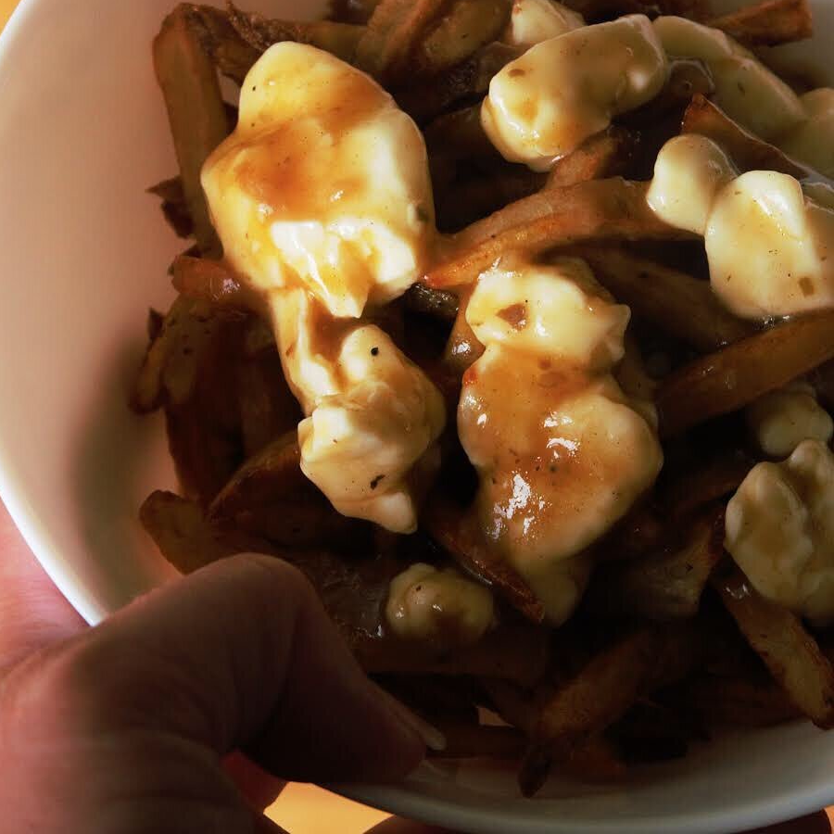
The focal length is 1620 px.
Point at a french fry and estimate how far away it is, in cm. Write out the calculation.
Location: (550, 228)
Endpoints: (426, 274), (645, 202)
Apparent size = √((645 − 426)² + (274 − 202)²) = 231 px
True size ≈ 3.6 cm
Depth = focal length × true size ÷ apparent size = 1620 × 3.6 ÷ 231 = 25.2 cm
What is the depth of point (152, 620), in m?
0.21
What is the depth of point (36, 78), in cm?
27.4
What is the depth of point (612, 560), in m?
0.26
